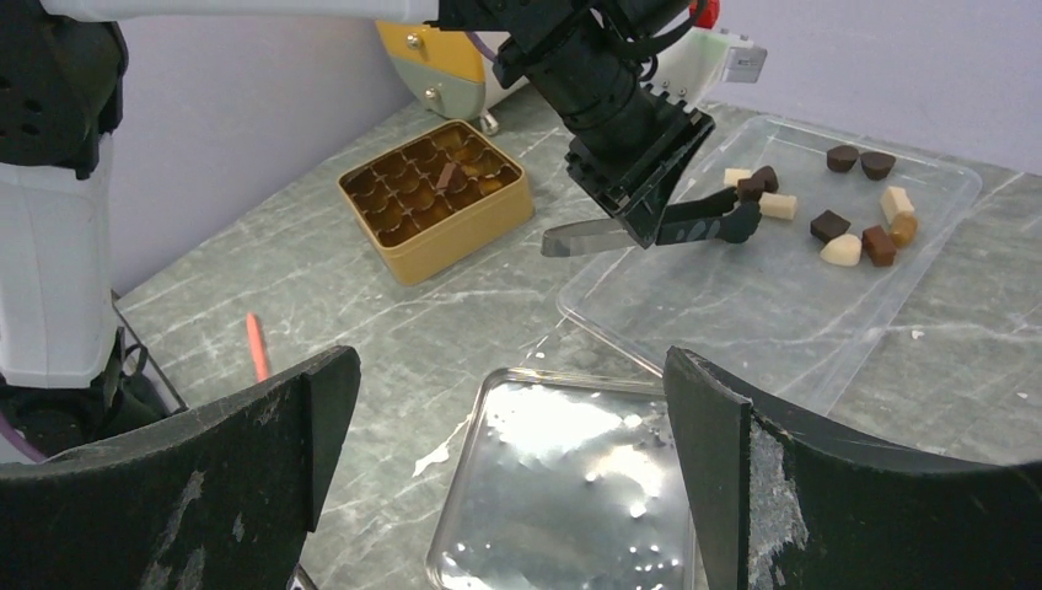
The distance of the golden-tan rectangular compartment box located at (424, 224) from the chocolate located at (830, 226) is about 41.2 cm.
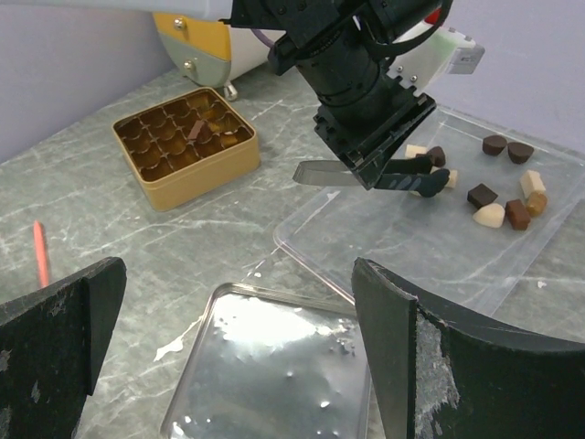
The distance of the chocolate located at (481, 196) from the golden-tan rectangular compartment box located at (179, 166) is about 40.7 cm.
